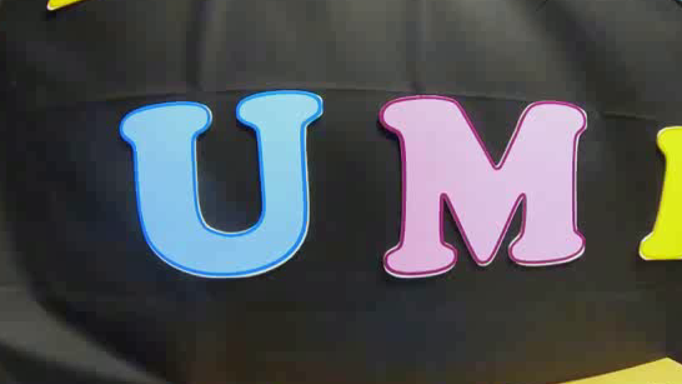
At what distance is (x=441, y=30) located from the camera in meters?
0.614

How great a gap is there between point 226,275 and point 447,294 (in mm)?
361

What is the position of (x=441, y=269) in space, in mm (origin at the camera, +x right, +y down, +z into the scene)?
(157, 138, 602)

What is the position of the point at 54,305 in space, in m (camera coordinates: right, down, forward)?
(-0.578, 0.236, 0.614)

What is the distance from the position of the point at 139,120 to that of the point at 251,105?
202 millimetres

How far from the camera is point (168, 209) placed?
1.986 feet

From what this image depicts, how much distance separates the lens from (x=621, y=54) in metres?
0.590

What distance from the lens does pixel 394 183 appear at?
0.601 meters

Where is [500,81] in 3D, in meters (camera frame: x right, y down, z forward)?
(0.257, -0.211, 0.601)

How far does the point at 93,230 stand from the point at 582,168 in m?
0.859

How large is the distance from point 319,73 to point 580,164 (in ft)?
1.522

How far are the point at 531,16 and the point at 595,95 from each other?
0.658 feet

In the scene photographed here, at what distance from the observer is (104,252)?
0.616 metres

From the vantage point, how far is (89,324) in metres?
0.626

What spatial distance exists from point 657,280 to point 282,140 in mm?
751

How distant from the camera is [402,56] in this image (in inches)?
24.01

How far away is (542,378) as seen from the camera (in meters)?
0.603

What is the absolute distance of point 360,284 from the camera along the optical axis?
61.5cm
